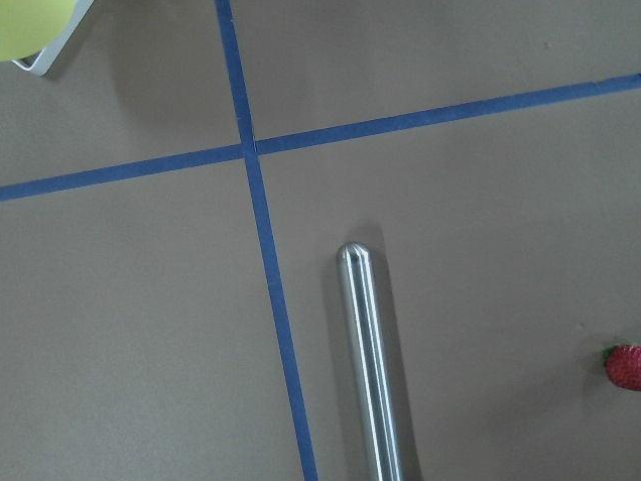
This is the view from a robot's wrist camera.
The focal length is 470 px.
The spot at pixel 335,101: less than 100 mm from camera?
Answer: no
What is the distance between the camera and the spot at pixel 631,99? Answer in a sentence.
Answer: I'd say 308 mm.
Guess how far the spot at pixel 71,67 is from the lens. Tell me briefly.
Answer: Maybe 310 mm.
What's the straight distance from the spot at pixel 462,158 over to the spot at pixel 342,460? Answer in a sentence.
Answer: It's about 227 mm.
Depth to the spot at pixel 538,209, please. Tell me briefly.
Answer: 316 mm.
